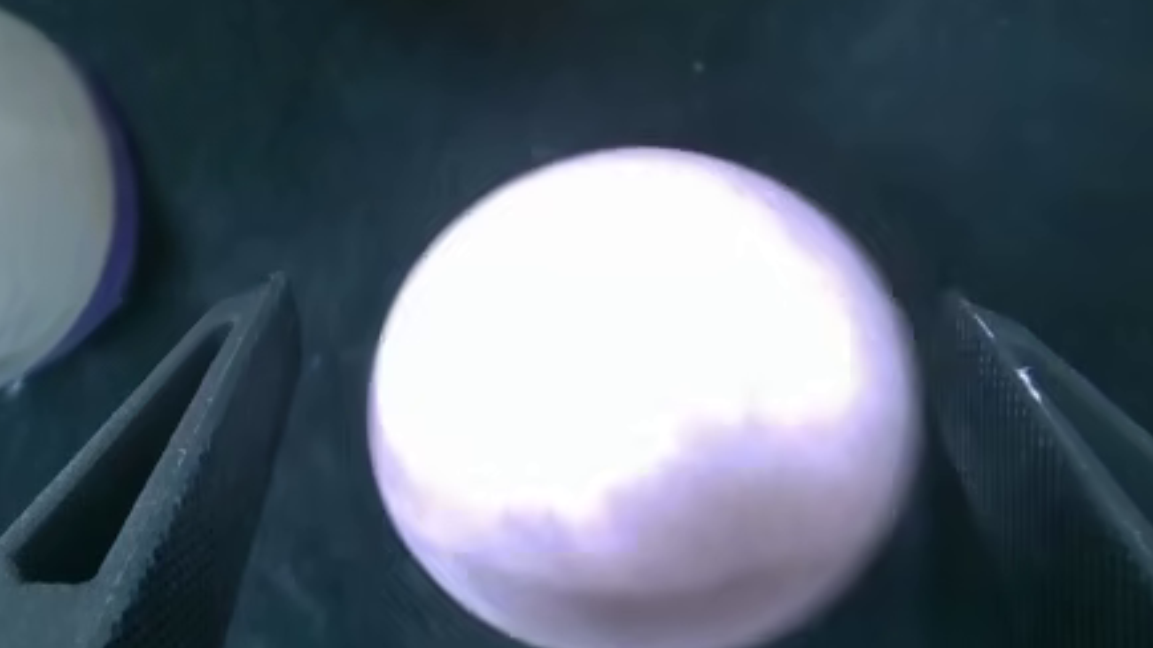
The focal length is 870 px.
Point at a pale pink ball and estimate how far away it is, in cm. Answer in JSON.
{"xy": [644, 389], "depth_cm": 8.4}
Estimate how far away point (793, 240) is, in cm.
9.4
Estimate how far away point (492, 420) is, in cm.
8.8
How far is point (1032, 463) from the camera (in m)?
0.096
